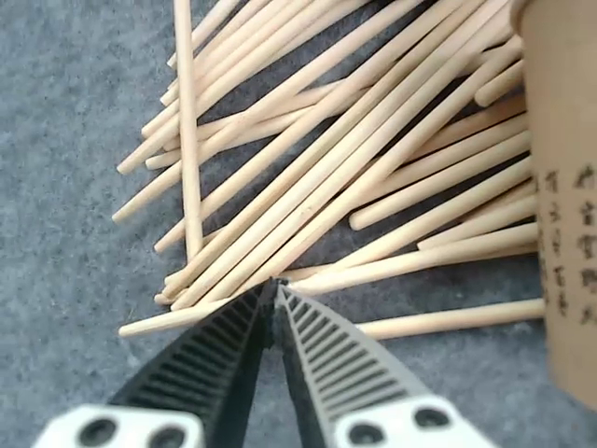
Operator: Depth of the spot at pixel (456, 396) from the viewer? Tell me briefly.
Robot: Estimated at 130mm.
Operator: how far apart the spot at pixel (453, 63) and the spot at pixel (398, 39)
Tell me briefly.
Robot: I'd say 19mm.
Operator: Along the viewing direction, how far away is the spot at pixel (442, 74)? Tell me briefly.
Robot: Maybe 132mm.
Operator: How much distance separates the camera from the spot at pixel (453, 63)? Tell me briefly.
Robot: Around 133mm.
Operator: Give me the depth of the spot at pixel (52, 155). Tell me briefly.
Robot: The depth is 166mm.
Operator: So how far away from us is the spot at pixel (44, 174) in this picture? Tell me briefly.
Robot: It's 165mm away.
